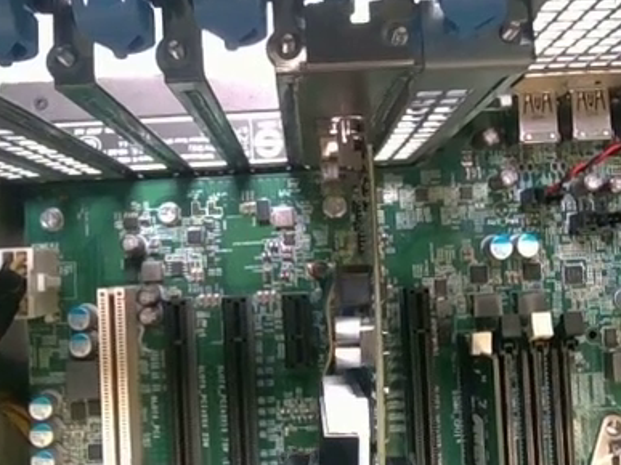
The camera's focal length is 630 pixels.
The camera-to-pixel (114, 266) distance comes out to 221 mm.
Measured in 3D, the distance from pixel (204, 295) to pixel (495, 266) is 102 mm.
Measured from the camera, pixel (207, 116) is 145 mm away.
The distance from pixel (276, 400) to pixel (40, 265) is 91 mm.
